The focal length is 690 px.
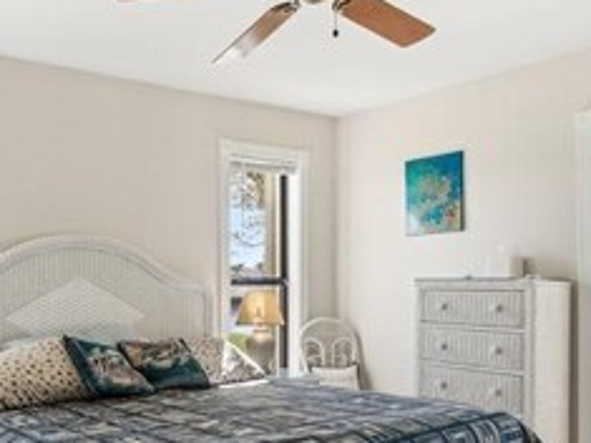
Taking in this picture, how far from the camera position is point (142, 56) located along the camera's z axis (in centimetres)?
408

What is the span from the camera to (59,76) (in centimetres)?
415

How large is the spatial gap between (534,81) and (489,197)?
76cm

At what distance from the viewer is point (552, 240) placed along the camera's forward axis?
4706mm

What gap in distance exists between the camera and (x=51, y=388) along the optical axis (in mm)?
3136

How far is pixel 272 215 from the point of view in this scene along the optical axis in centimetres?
558

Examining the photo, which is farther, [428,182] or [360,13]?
[428,182]

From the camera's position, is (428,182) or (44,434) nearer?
(44,434)

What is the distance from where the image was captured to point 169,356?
3.74 metres

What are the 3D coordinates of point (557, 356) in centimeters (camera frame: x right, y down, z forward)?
(144, 80, 440)

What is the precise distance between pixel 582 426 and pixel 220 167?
2755 mm

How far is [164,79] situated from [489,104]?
215cm

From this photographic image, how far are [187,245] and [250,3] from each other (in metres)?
1.88

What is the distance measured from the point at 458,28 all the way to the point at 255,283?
2.28 meters

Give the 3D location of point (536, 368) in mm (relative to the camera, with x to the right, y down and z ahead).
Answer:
(1288, 843, 4244)

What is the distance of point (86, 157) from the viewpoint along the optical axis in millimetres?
4251

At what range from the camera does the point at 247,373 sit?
423cm

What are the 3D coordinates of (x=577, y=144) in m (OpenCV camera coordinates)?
(1.58, -0.43, 4.62)

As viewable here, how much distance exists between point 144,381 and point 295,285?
7.15 feet

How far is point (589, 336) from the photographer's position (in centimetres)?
447
